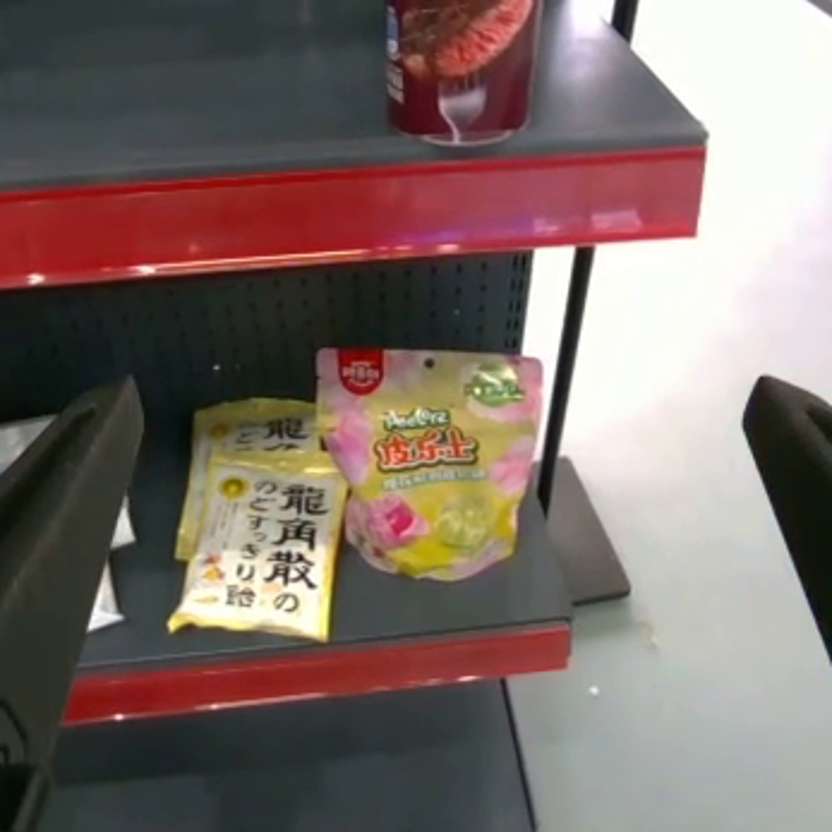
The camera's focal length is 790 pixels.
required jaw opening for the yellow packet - 11.8 cm
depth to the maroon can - 32.0 cm
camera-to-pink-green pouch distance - 62.6 cm
